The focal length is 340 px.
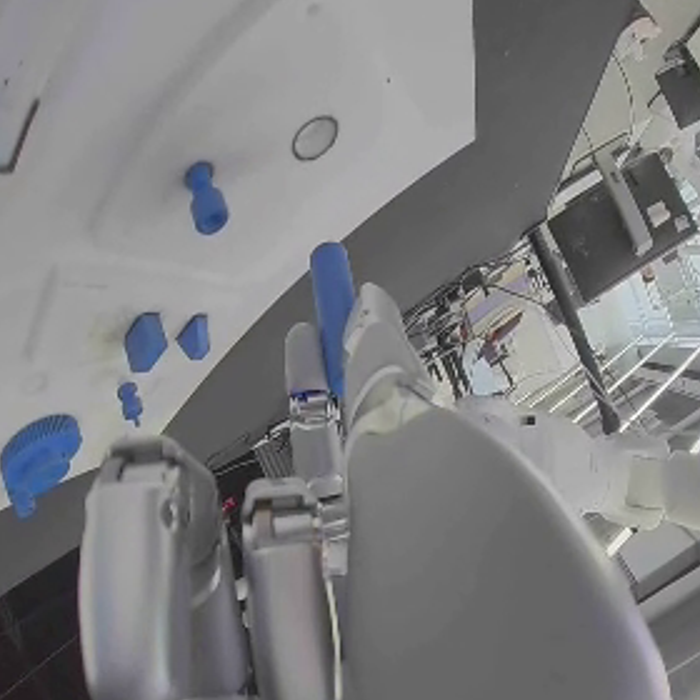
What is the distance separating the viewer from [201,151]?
0.119 m

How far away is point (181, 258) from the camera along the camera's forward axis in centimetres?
15.9

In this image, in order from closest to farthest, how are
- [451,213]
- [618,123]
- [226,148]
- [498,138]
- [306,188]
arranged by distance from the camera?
[226,148] < [306,188] < [498,138] < [451,213] < [618,123]

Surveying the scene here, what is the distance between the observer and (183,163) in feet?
0.391

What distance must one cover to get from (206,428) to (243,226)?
360 mm

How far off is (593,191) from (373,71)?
4.491 feet

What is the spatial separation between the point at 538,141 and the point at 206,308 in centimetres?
29.2

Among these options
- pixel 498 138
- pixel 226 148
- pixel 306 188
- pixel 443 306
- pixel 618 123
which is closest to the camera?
pixel 226 148

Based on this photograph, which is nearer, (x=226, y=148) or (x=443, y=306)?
(x=226, y=148)

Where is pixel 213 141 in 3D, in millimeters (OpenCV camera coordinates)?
(-52, -63, 119)

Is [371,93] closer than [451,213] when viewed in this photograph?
Yes

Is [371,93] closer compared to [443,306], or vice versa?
[371,93]

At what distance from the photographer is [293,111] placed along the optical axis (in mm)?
128

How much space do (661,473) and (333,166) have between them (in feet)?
1.526

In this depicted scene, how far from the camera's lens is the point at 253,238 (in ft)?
0.606

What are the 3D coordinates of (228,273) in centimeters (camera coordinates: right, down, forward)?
(-7.1, -3.7, 19.7)

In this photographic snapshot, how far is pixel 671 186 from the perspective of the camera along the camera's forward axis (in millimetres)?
888

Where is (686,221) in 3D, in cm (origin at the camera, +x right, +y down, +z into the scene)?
(122.6, -49.6, 85.6)

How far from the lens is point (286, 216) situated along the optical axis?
0.186 meters

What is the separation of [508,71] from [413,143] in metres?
0.068

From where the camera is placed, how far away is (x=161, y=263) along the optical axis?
15.2cm

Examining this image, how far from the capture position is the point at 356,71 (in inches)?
4.98

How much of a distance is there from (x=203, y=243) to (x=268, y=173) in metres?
0.041
